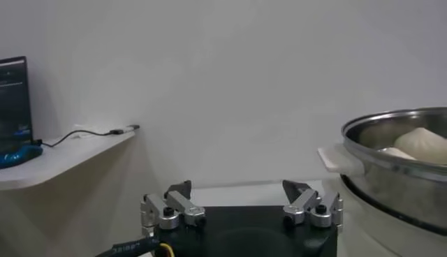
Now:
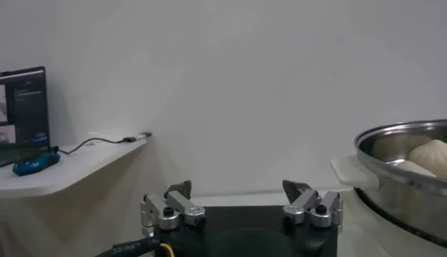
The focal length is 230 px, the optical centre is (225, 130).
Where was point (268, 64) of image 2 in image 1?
[257, 54]
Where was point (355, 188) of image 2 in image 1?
[342, 175]
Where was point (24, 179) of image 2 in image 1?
[4, 172]
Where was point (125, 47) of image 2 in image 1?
[110, 37]
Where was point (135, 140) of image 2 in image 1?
[122, 132]
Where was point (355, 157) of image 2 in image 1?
[342, 145]
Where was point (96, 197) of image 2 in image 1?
[83, 191]
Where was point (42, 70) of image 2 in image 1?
[23, 60]
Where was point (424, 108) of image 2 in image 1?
[410, 98]
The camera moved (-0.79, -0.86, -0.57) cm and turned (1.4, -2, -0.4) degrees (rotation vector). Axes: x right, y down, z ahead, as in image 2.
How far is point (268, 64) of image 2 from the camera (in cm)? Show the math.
Match in image 1: (257, 54)
Lens distortion: small
Without the rotation = (257, 54) rotated by (-1.4, 2, 0.4) degrees = (265, 60)
Parallax in y = 60 − 64 = -4 px, too small to triangulate
Estimated depth ≈ 61.7 cm
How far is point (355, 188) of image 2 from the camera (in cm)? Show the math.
Match in image 1: (342, 175)
Lens distortion: small
Without the rotation = (342, 175) rotated by (-1.4, 2, 0.4) degrees = (353, 183)
Parallax in y = 183 − 188 = -5 px, too small to triangulate
Estimated depth ≈ 34.8 cm
